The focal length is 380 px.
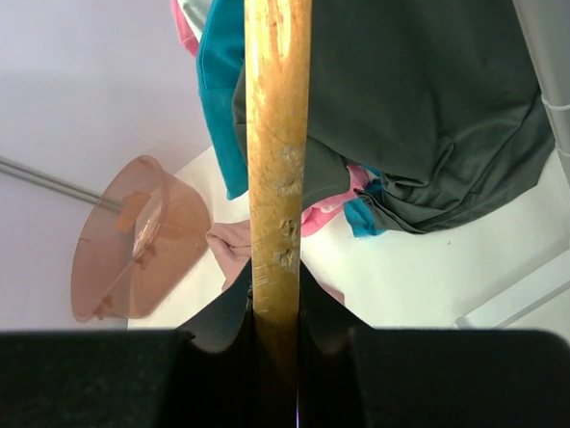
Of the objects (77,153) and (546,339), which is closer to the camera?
(546,339)

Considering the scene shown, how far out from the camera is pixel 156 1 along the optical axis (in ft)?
2.258

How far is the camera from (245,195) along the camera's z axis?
2.854ft

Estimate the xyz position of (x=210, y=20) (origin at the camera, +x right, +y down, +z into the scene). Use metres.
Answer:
(-0.068, -0.176, 0.342)

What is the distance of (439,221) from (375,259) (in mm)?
117

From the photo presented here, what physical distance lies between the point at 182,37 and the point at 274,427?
460mm

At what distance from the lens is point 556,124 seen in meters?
0.222

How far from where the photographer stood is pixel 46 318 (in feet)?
2.960

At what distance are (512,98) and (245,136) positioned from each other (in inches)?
14.38

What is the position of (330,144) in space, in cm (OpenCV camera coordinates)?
(5.4, -8.3, 45.3)

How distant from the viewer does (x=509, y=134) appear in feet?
1.704

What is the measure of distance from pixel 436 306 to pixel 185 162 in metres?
0.799

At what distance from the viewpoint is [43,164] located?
39.30 inches

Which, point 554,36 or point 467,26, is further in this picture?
point 467,26

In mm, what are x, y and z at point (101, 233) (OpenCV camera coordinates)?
(-523, 56, 1062)

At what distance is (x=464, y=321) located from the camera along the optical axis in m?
0.466

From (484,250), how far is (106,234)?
96.7 centimetres

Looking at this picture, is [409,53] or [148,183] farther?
[148,183]

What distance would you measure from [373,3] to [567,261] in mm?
352

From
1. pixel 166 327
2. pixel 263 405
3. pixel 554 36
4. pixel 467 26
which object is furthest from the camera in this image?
pixel 166 327

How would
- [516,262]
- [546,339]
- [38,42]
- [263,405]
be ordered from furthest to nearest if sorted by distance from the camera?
[38,42] > [516,262] > [263,405] > [546,339]

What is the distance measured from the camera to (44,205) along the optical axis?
101.8 centimetres

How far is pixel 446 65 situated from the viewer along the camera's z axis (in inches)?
18.07
